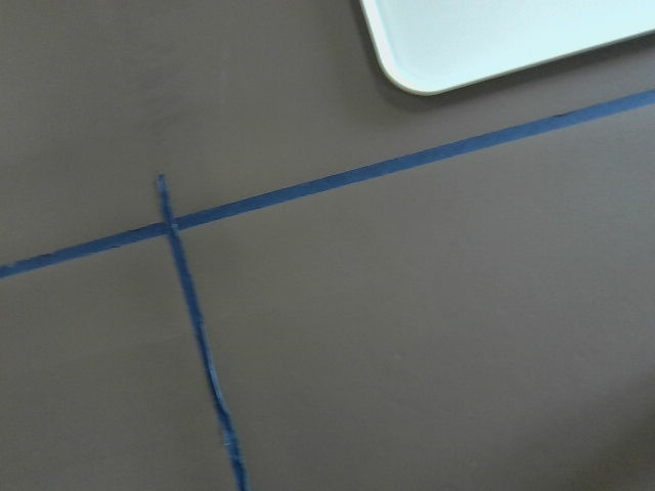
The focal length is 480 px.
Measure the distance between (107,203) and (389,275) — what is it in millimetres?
219

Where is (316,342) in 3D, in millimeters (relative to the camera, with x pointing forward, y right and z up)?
(346, -8, -68)

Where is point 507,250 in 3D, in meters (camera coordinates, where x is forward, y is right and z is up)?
(0.337, 0.127, -0.001)

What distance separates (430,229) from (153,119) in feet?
0.733

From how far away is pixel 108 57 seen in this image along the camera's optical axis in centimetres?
36.5

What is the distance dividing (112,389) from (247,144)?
0.687 feet

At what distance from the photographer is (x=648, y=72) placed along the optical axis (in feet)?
1.090

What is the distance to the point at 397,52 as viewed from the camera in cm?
34.5

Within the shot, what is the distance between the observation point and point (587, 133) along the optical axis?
33.4cm

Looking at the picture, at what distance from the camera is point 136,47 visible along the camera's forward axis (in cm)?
36.4

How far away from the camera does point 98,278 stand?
14.18 inches

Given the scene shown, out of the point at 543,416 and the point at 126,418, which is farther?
the point at 126,418

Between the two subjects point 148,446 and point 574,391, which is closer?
point 574,391

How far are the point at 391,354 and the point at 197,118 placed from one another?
0.226m

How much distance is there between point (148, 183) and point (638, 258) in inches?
14.01

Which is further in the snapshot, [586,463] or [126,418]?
[126,418]

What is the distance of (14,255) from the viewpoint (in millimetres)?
366

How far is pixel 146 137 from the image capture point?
0.361 m

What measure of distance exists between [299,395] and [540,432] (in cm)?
17.1

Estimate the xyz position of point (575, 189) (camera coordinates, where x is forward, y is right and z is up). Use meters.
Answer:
(0.334, 0.174, 0.041)

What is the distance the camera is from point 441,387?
0.338m
